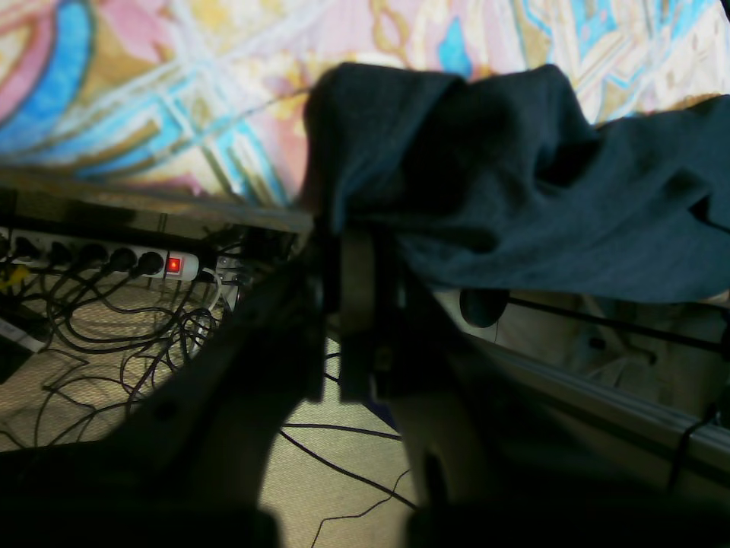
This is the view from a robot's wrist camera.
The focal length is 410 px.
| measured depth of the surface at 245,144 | 3.4 inches |
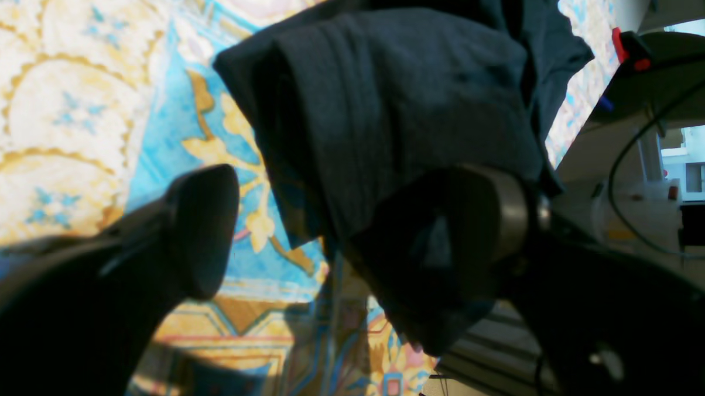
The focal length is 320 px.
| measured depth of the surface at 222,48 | 4.8 inches |
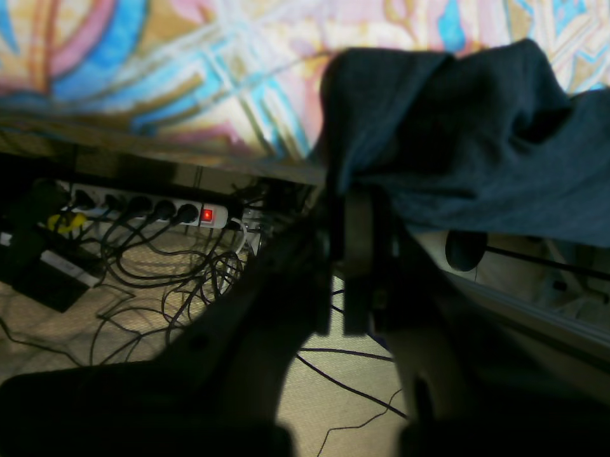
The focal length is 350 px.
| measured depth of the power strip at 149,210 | 28.5 inches |
